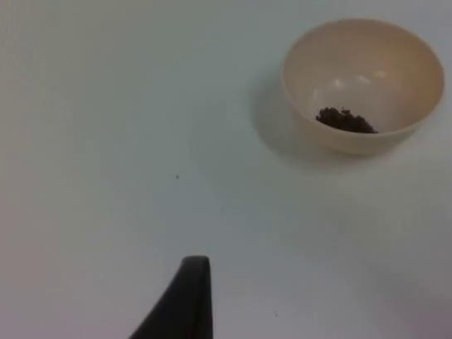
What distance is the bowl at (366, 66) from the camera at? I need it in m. 0.513
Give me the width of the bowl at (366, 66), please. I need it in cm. 13.8
